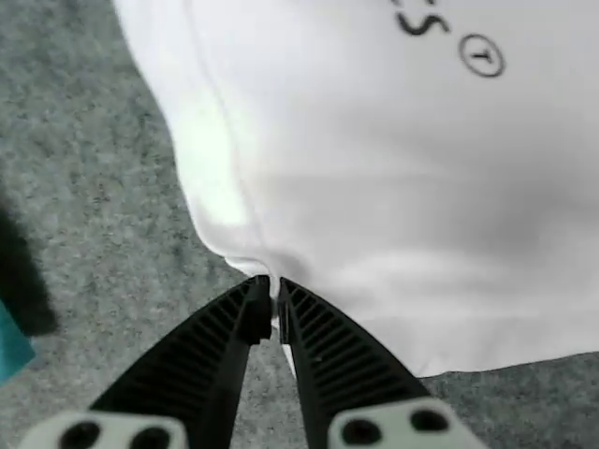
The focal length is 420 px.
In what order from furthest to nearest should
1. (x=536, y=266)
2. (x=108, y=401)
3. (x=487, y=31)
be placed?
1. (x=536, y=266)
2. (x=487, y=31)
3. (x=108, y=401)

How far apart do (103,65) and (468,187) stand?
0.373ft

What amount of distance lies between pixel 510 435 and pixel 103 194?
0.179 m

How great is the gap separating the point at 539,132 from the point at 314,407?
9.9 centimetres

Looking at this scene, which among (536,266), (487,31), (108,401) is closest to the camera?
(108,401)

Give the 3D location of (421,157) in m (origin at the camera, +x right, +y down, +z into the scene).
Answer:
(0.040, -0.018, 0.127)

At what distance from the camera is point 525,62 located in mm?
116

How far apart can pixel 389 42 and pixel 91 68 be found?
8.5cm

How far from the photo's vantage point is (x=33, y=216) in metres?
0.142

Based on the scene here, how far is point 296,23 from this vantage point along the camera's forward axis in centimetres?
11.3

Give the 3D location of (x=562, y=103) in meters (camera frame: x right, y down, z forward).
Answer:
(0.077, -0.032, 0.119)

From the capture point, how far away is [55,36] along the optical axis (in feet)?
0.395

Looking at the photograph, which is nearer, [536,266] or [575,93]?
[575,93]

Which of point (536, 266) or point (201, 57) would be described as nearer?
point (201, 57)

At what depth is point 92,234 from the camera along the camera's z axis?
14.3 cm

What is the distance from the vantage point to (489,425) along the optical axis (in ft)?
0.553

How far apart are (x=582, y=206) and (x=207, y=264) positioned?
0.394ft

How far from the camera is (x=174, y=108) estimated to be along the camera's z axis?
0.124 metres

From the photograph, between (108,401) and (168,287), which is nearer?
(108,401)

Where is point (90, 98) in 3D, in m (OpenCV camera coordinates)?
(-0.058, -0.036, 0.126)

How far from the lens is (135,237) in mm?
143

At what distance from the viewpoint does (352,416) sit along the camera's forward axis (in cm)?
7.4

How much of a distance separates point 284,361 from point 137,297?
0.192 feet
